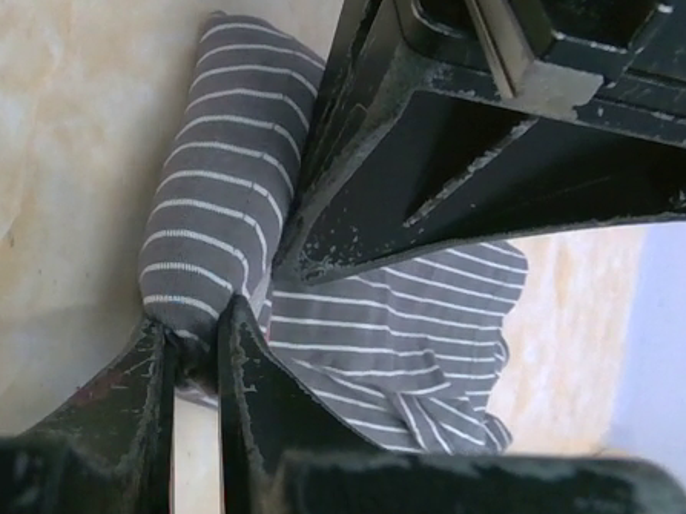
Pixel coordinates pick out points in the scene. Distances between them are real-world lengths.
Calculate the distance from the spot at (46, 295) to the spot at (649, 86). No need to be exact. 11 cm
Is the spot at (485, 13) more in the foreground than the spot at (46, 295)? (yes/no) yes
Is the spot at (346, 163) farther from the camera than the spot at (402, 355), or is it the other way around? the spot at (402, 355)
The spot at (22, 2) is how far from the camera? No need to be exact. 11 cm
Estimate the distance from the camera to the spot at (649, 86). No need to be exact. 10 cm
